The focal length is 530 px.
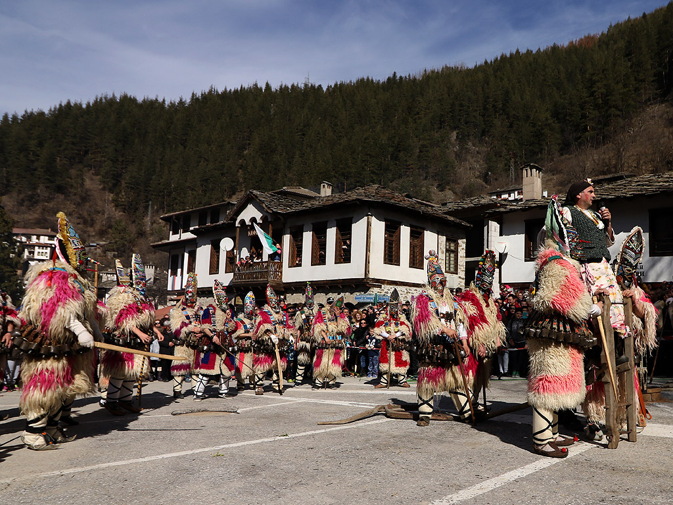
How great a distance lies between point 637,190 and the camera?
21.0 m

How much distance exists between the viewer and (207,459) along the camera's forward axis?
213 inches

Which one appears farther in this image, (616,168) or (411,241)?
(616,168)

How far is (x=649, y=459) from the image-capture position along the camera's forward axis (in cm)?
508

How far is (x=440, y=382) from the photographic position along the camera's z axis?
23.3 feet

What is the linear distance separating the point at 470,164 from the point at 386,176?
12.3 m

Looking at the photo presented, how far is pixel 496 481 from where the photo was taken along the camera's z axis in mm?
4484

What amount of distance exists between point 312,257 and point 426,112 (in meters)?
53.7

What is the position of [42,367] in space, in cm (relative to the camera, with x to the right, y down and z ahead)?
(-343, 134, 615)

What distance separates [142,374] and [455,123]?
70809mm

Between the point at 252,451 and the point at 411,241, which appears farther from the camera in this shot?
the point at 411,241

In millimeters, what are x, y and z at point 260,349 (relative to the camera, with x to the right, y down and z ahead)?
(-1697, 2168, 11789)

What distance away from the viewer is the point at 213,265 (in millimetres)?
36562

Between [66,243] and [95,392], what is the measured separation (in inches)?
75.8

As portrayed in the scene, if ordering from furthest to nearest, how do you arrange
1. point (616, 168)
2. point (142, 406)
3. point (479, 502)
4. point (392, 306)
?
point (616, 168) > point (392, 306) > point (142, 406) > point (479, 502)

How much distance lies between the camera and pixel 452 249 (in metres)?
30.8

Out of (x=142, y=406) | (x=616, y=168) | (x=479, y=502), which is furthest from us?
(x=616, y=168)

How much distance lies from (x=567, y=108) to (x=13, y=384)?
207 ft

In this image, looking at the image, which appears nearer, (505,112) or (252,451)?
(252,451)

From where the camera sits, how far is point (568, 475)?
4629mm

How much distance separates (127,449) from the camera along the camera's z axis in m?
6.00

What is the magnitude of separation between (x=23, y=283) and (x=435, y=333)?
530 centimetres

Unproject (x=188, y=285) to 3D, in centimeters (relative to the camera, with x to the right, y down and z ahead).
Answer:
(-325, 71, 1155)
